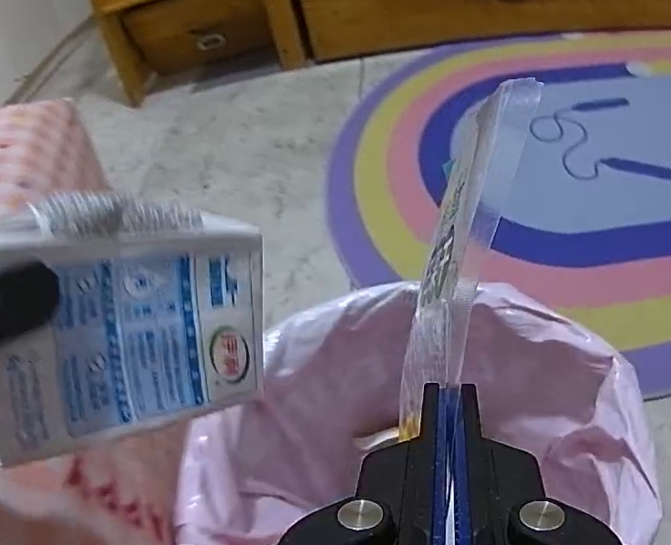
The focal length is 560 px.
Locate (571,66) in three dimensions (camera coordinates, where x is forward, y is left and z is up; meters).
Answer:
(1.027, -0.470, 0.427)

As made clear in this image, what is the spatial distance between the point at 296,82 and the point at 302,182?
1.270 ft

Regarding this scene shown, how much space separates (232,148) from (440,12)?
0.541 meters

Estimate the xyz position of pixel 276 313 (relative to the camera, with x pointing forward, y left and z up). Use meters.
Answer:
(0.760, 0.080, -0.054)

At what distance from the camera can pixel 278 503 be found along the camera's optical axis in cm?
35.3

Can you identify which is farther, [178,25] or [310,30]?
[178,25]

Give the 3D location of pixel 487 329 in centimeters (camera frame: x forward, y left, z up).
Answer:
(36.4, -10.0, -3.8)

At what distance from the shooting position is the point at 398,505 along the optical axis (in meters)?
0.084

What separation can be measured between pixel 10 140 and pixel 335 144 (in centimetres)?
67.3

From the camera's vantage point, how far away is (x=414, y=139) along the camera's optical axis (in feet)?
3.144

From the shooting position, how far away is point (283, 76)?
126.2 centimetres

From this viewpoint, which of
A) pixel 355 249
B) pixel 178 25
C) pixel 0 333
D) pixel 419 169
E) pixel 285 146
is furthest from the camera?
pixel 178 25

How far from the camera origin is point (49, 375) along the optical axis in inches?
5.71

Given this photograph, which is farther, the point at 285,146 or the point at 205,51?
the point at 205,51

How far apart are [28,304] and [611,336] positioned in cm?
62.2

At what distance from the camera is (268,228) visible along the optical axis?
0.889 metres

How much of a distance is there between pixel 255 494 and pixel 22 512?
0.570ft

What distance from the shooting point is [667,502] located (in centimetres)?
45.5

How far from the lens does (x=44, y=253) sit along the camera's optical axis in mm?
140

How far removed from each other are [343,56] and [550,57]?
1.540ft

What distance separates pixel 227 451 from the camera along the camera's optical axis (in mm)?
324

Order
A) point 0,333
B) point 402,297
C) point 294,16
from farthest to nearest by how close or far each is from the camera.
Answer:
point 294,16 → point 402,297 → point 0,333

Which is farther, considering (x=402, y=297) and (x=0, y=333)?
(x=402, y=297)
